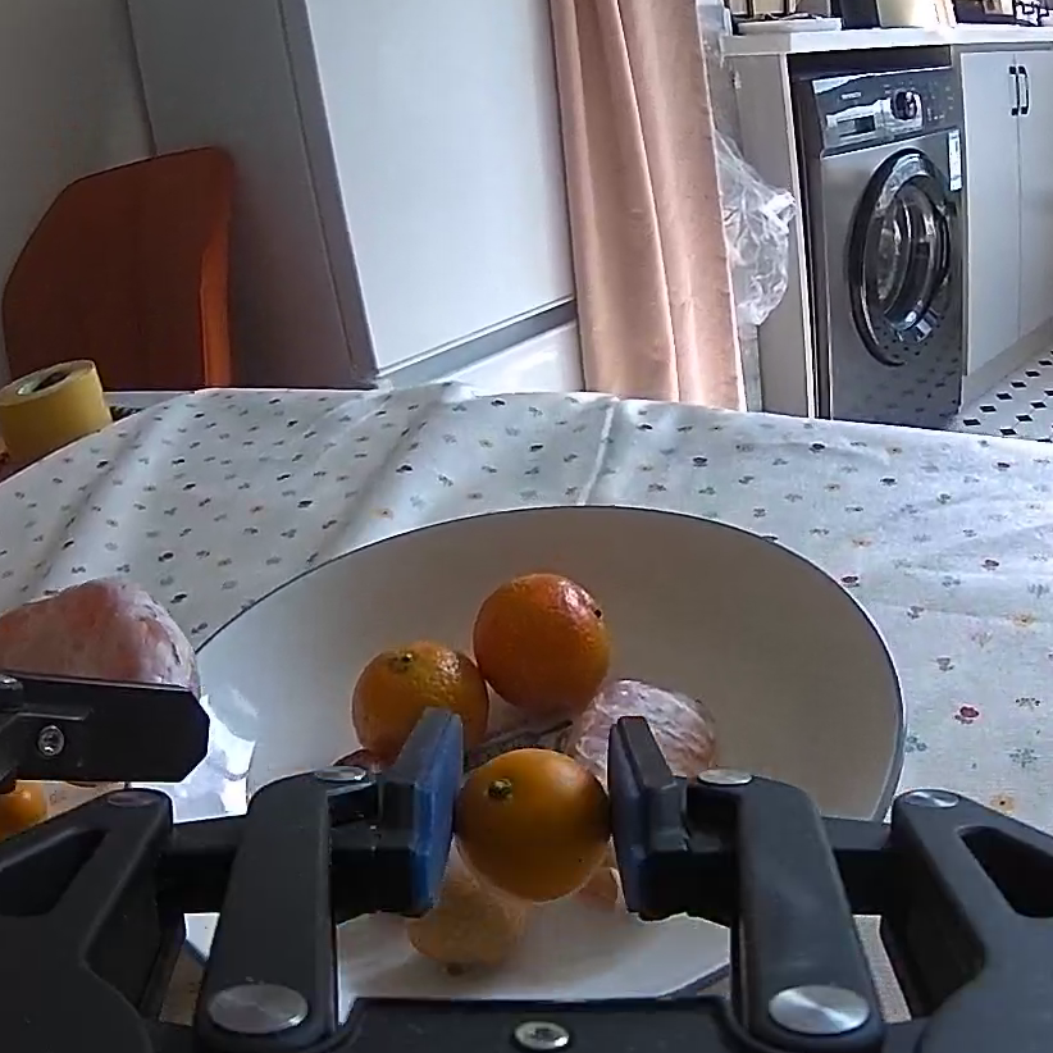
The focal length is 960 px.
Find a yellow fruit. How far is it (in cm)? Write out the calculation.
Pixel: (416, 678)
Opposite edges: (352, 708), (486, 688)
Size in pixels = sqrt((486 - 352)**2 + (708 - 688)**2) = 135 px
Actual size ~ 3.9 cm
Distance = focal length * actual size / size in pixels = 960 * 3.9 / 135 = 27.7 cm
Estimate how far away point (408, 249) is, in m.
1.094
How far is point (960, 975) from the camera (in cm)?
6.3
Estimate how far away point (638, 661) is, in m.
0.298
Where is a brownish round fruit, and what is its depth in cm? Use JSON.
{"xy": [529, 811], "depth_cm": 11.7}
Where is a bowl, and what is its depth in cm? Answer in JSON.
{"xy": [715, 615], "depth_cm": 29.2}
